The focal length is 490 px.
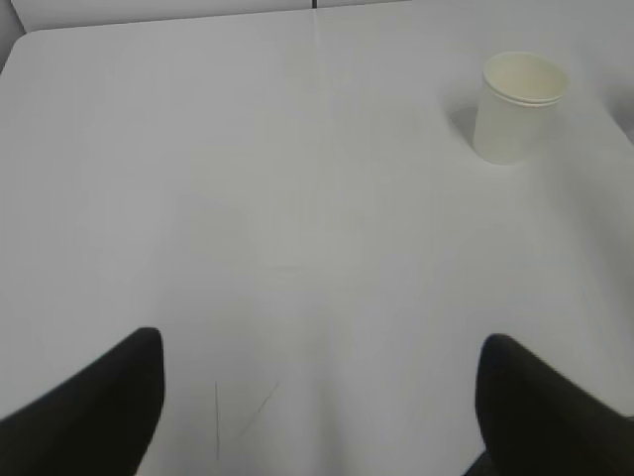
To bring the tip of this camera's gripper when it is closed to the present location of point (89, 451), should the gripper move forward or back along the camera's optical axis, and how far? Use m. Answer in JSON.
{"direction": "back", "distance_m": 0.036}

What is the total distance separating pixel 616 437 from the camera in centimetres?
7.7

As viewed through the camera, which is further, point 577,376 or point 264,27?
point 264,27

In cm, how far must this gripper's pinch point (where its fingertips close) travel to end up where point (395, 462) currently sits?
23.1

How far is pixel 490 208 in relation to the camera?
17.48 inches

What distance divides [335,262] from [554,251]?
0.185 metres

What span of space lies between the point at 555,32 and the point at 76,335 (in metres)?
0.643

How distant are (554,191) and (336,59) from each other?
295 millimetres

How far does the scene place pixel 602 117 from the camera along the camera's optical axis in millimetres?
526

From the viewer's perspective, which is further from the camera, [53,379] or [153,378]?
[53,379]

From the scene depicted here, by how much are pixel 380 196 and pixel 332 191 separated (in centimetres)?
4.6

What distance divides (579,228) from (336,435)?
10.89 inches

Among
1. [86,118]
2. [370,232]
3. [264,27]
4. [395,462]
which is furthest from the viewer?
[264,27]

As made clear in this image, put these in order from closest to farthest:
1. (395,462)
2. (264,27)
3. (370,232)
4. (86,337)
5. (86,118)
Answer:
(395,462) < (86,337) < (370,232) < (86,118) < (264,27)

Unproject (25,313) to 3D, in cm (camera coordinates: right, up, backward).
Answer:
(-22.4, -7.1, -37.5)

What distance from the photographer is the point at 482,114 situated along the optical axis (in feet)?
1.468

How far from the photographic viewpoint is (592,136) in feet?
1.662

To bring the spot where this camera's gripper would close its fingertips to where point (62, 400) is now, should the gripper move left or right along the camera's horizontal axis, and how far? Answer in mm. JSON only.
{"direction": "left", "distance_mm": 46}

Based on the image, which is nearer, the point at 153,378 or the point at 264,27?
the point at 153,378

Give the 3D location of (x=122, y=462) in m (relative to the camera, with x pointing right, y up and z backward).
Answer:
(-0.039, -0.048, -0.098)

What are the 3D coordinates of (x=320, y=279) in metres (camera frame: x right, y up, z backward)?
(0.002, -0.048, -0.396)

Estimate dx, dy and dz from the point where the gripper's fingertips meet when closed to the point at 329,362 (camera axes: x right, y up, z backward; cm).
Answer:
(0.6, -7.1, -23.1)

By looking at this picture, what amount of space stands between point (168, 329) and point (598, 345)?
1.045 ft

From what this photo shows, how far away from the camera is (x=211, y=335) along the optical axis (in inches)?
14.35

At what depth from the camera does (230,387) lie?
340 mm

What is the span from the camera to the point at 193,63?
1.925 feet

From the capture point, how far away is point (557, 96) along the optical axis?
16.47 inches
